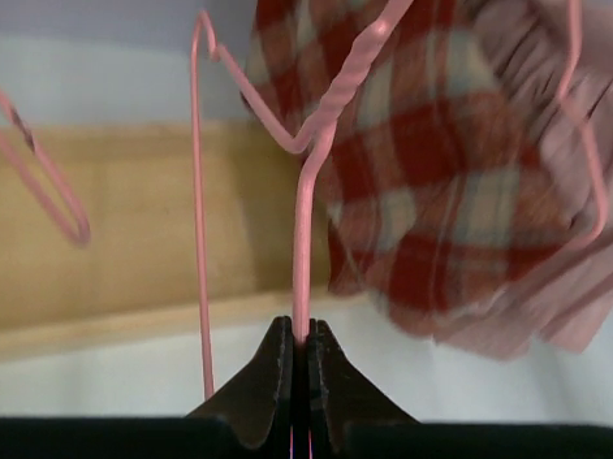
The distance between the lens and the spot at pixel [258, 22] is 501 mm.
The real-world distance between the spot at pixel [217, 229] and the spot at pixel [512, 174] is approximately 391 mm.
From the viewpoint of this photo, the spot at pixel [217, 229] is 595 mm away.
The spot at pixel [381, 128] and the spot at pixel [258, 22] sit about 220 mm from each other.
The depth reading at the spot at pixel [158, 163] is 613 mm.
